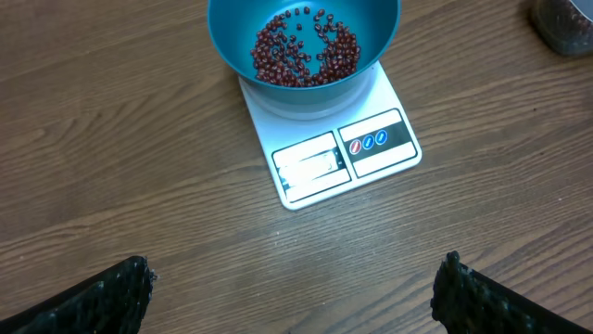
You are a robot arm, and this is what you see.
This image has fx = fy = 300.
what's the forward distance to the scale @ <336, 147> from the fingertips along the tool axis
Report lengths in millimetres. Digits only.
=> 215
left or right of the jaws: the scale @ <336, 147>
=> right
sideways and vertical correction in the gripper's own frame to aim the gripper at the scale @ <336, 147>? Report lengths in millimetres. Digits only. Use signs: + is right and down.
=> [40, 44]
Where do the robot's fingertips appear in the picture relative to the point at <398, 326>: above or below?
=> above
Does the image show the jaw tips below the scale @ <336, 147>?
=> yes
